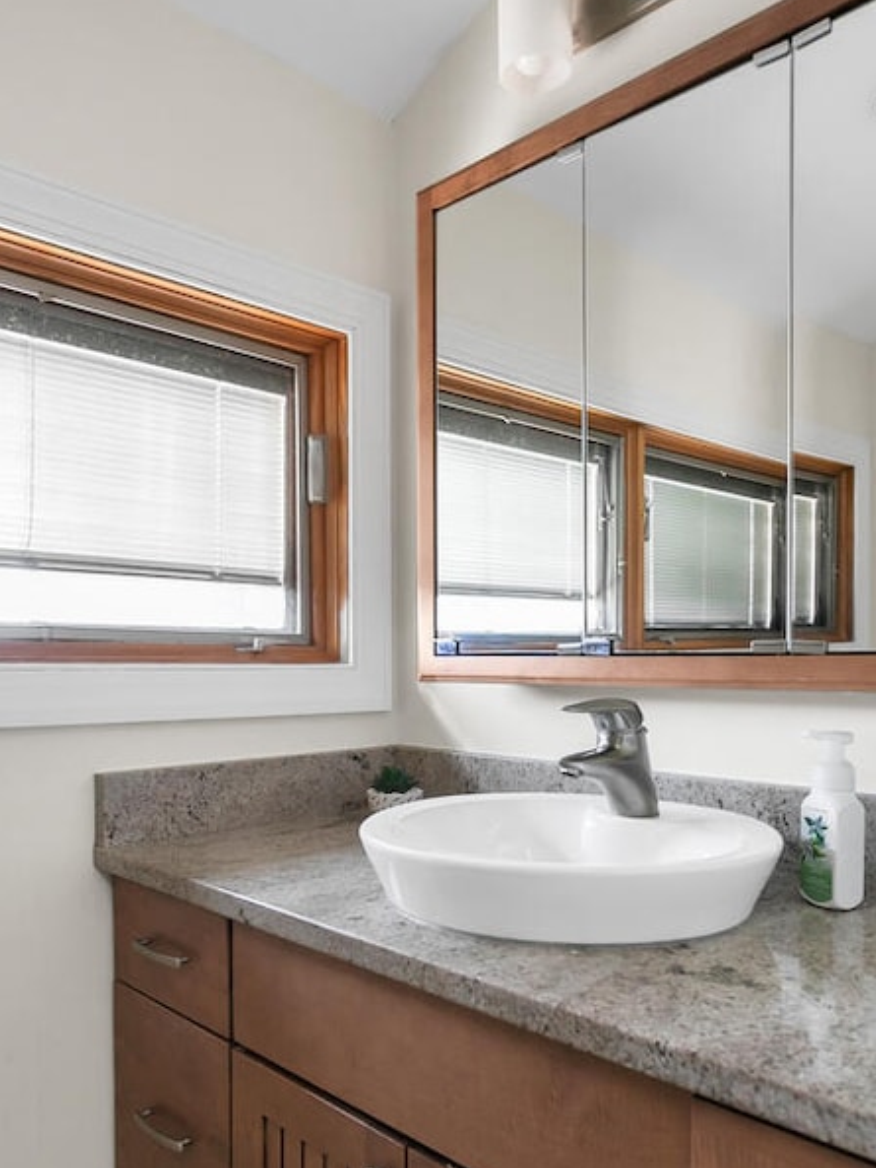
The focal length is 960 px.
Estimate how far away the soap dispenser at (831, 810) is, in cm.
102.7
